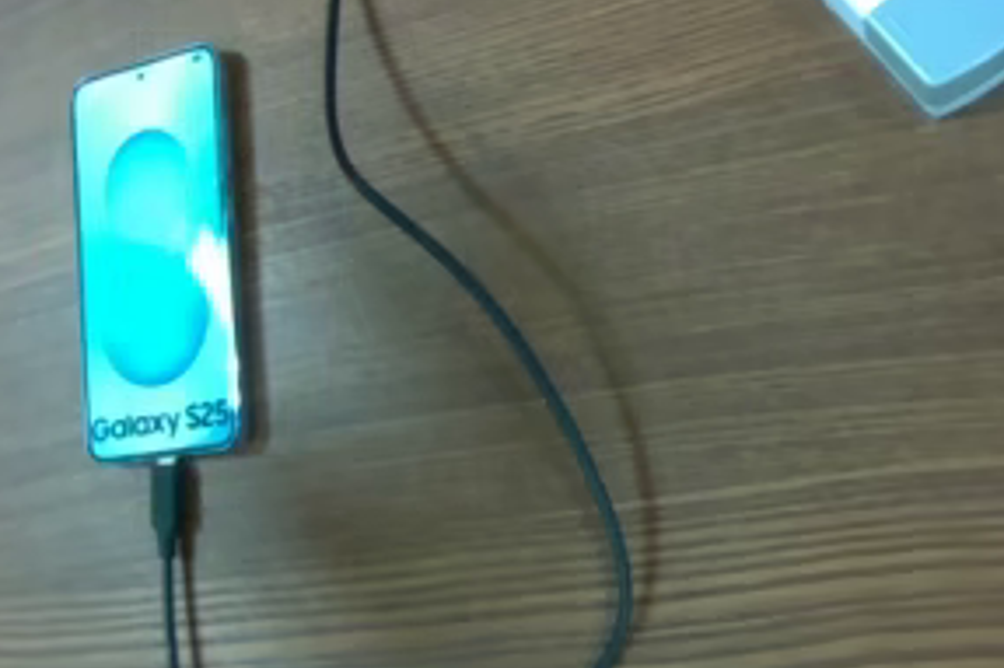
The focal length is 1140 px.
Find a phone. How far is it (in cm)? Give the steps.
Position in the image: (152, 194)
Endpoints: (146, 63), (167, 454)
Apparent size = √((167 - 146)² + (454 - 63)²) = 392 px
True size ≈ 14.4 cm
Depth = focal length × true size / apparent size = 1140 × 14.4 / 392 = 41.9 cm
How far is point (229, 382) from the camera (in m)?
0.40
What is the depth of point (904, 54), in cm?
30.2
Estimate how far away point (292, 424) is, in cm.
39.5
